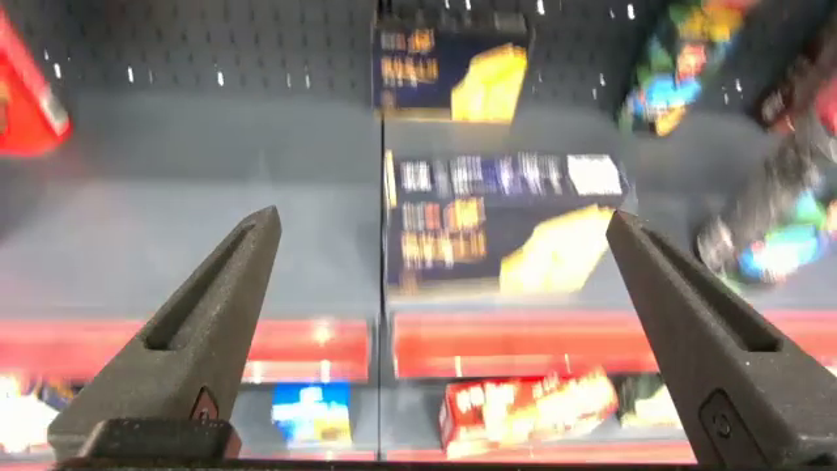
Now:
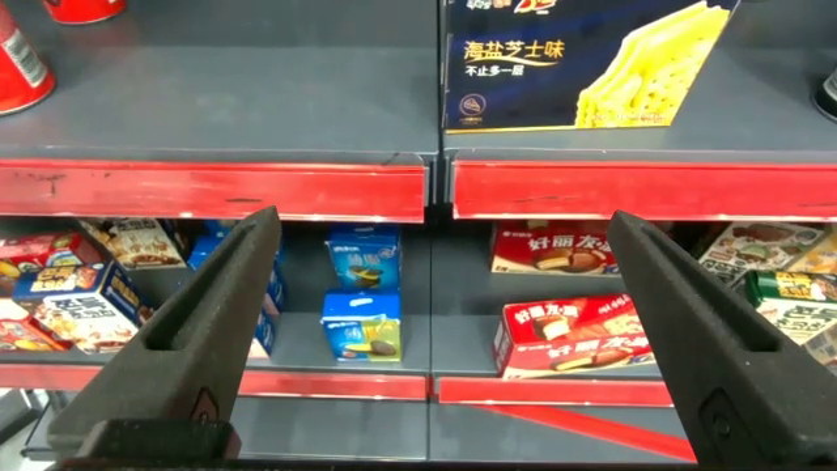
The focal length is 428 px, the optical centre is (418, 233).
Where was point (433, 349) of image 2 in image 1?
[381, 427]
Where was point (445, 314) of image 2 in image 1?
[393, 391]
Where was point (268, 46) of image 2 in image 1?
[221, 186]
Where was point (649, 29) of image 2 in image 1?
[554, 222]
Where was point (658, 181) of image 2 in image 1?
[569, 330]
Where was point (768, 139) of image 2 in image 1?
hidden
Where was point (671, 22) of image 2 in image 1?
[572, 220]
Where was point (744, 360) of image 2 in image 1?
on the gripper
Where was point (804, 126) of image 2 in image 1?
hidden
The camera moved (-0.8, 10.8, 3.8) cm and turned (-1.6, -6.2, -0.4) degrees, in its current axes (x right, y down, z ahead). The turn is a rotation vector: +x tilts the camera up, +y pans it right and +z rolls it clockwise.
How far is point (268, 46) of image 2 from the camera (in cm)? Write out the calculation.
Same point in image 1: (221, 186)
Lens distortion: small
Corrected for the turn = (221, 186) rotated by (1.6, 6.2, 0.4) degrees = (274, 175)
Parallax in y = 175 - 46 = 129 px
Pixels from centre = 175 - 233 = -58 px
Depth = (focal length × move down - pixels from centre × move ahead) / parallax = (428 × 10.8 - (-58) × 3.8) / 129 = (4622.4 - (-220.4)) / 129 = 4842.8 / 129 = 37.5 cm
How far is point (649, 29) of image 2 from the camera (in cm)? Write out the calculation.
Same point in image 1: (554, 222)
Lens distortion: small
Corrected for the turn = (554, 222) rotated by (1.6, 6.2, 0.4) degrees = (607, 210)
Parallax in y = 210 - 29 = 181 px
Pixels from centre = 210 - 233 = -23 px
Depth = (focal length × move down - pixels from centre × move ahead) / parallax = (428 × 10.8 - (-23) × 3.8) / 181 = (4622.4 - (-87.4)) / 181 = 4709.8 / 181 = 26.0 cm
